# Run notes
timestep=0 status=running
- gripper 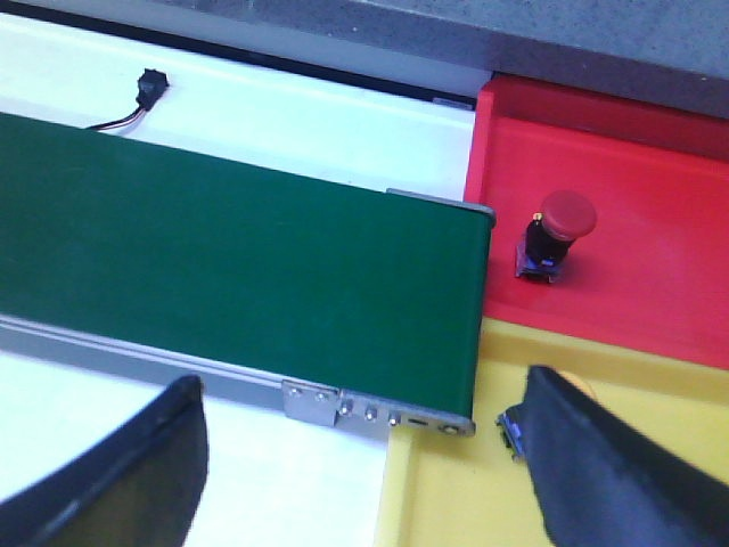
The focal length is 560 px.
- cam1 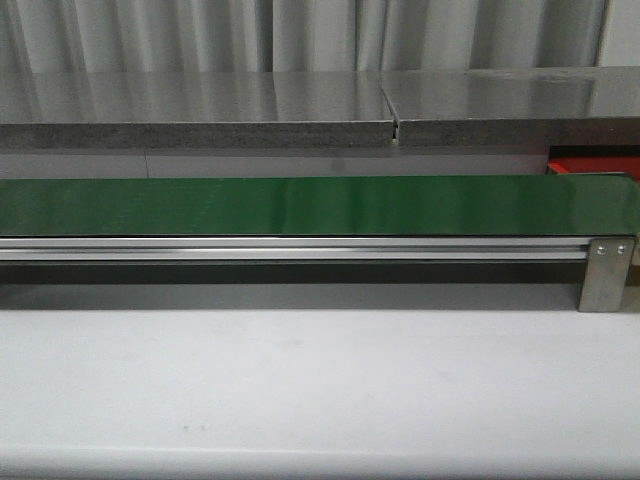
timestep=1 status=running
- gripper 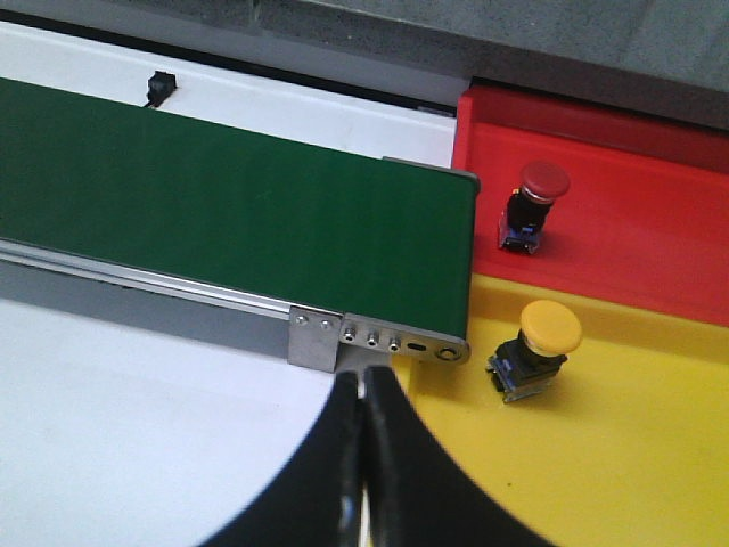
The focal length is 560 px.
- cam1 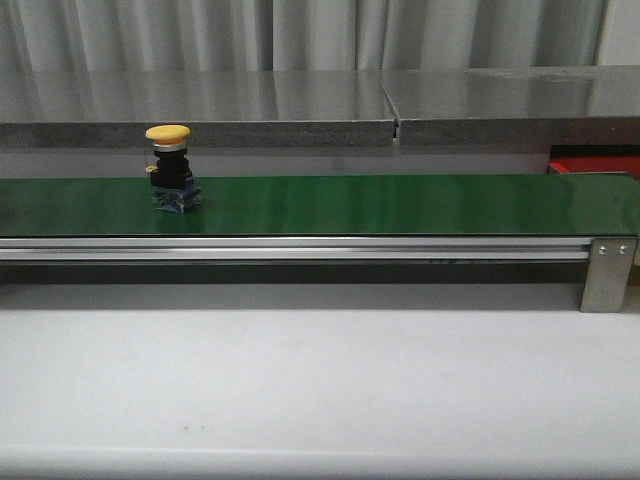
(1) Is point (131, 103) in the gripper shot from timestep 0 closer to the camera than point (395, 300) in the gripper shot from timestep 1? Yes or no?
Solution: No.
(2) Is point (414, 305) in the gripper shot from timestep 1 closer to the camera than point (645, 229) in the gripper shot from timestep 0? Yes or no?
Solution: Yes.
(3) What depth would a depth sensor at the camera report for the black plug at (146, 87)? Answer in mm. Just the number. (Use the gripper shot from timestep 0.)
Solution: 512
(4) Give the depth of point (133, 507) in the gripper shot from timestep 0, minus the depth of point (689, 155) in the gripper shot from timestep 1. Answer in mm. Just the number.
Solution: -495
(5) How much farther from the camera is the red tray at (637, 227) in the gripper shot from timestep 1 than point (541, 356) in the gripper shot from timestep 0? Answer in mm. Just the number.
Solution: 117
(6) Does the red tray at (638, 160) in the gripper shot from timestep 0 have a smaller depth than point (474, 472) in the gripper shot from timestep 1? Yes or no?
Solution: No.
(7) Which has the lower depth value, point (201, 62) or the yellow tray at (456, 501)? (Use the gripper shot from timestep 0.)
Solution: yellow tray at (456, 501)
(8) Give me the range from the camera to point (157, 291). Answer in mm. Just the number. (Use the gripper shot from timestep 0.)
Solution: 344
